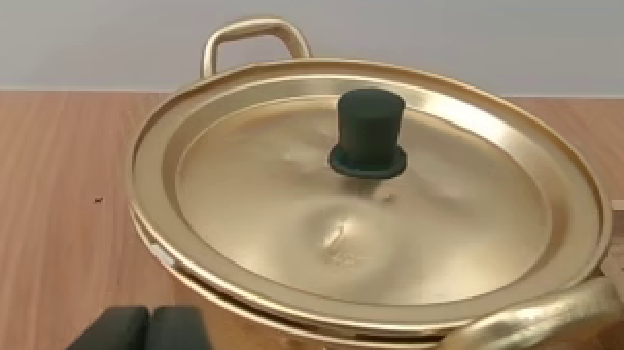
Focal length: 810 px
**Question:** With the gripper camera view in mind, would the black knob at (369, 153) be narrower than 4 cm?
**Answer:** Yes.

**Question:** Hey, how would you shift the black knob at (369, 153) so it ends up where the lid at (351, 196) is? Use the camera's left/right, up/down and forward/back.
**Answer:** 0.7 cm to the left, 1.5 cm down, 0.4 cm back.

